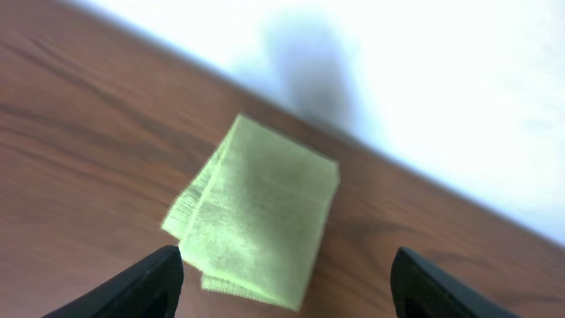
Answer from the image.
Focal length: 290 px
For the cloth, the width is 0.152 m.
